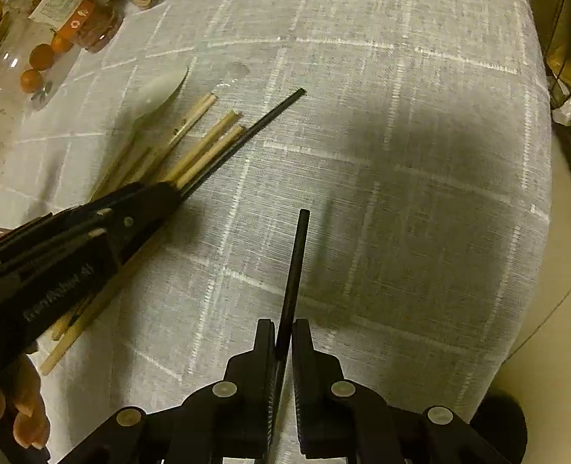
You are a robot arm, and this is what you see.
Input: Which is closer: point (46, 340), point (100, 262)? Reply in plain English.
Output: Should be point (100, 262).
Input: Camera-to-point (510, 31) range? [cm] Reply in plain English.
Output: The depth is 11.8 centimetres.
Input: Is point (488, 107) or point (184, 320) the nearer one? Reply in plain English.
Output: Point (488, 107) is nearer.
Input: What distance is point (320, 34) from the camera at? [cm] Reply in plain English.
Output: I'd estimate 16.1 centimetres.
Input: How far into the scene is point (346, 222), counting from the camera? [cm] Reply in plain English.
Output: Around 14.4 centimetres.
